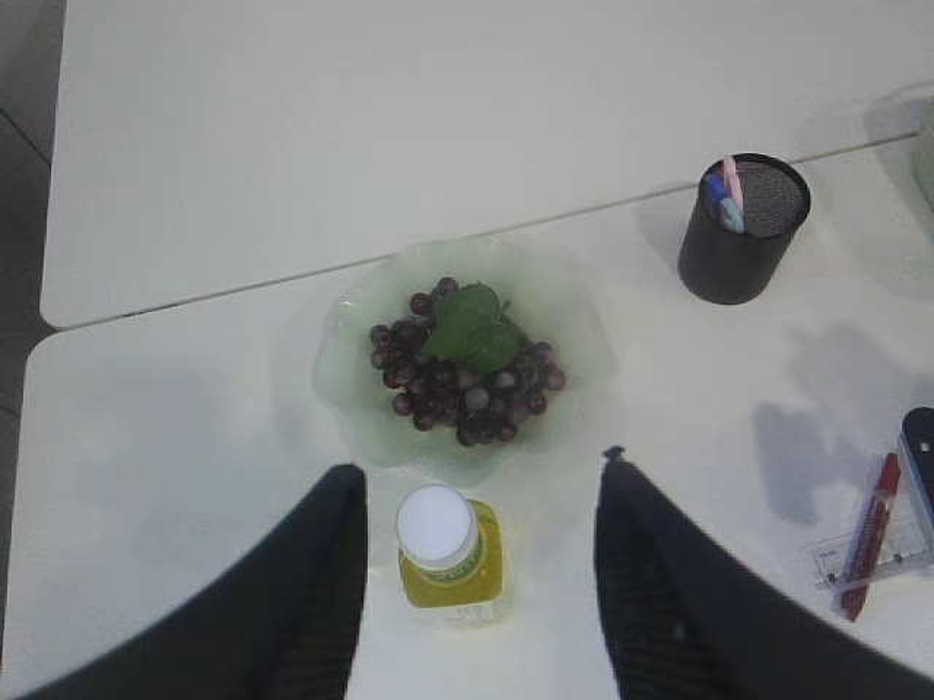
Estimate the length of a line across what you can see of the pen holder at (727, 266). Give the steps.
Physical size ≈ 12.7 cm
Edges: (696, 295), (776, 159)
Size in pixels = √((776 - 696)² + (295 - 159)²) = 158 px
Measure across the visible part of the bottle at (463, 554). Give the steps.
Physical size ≈ 5.9 cm
Edges: (400, 563), (503, 549)
Size in pixels = √((503 - 400)² + (563 - 549)²) = 104 px
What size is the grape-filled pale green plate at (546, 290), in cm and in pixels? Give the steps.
Physical size ≈ 23.3 cm
Edges: (335, 411), (591, 301)
Size in pixels = √((591 - 335)² + (411 - 301)²) = 279 px
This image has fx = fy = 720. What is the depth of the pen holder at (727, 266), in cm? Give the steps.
Depth = focal length · physical size / size in pixels = 720 · 12.7 / 158 = 57.9 cm
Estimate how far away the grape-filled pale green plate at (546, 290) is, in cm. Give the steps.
Depth = focal length · physical size / size in pixels = 720 · 23.3 / 279 = 60.1 cm
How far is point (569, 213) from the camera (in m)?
0.686
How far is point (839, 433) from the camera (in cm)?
56.3
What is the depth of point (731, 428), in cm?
57.2
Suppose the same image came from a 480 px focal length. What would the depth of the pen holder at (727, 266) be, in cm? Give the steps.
Depth = focal length · physical size / size in pixels = 480 · 12.7 / 158 = 38.6 cm
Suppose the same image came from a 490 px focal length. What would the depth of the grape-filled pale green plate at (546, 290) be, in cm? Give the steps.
Depth = focal length · physical size / size in pixels = 490 · 23.3 / 279 = 40.9 cm
